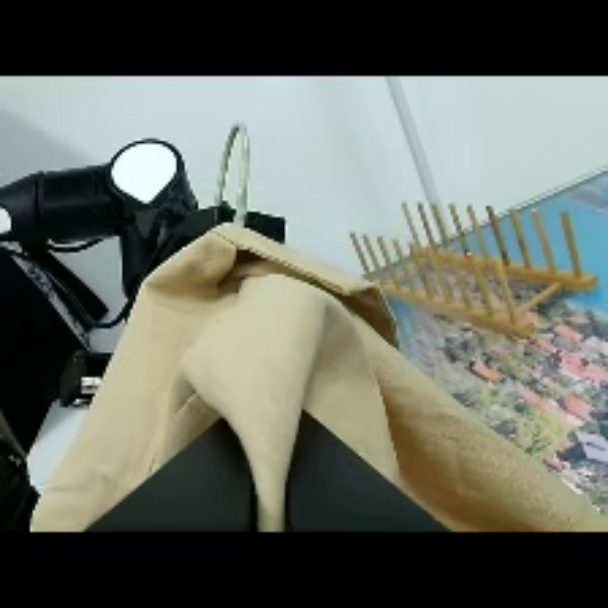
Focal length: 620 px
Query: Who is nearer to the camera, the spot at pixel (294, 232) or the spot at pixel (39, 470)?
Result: The spot at pixel (39, 470)
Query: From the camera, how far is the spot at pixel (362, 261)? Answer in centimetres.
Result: 112.2 cm
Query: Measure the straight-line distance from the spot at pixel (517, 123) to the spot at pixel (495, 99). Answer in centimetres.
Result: 5.6 cm
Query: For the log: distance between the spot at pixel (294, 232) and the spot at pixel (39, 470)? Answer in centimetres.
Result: 57.3 cm
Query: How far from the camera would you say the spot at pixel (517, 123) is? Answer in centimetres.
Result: 102.6 cm
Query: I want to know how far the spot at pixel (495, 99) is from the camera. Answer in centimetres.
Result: 101.1 cm
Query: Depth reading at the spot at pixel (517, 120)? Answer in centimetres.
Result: 102.4 cm
